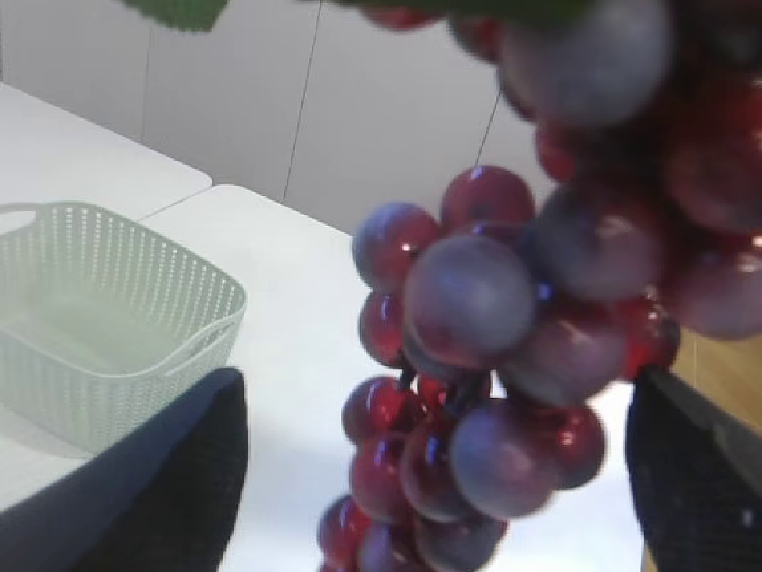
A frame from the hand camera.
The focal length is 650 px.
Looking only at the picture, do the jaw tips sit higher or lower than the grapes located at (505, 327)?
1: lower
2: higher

1

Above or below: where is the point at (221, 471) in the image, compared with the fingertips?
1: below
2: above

1

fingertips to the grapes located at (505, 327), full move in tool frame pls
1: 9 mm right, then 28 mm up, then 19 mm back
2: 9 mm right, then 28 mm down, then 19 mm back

1

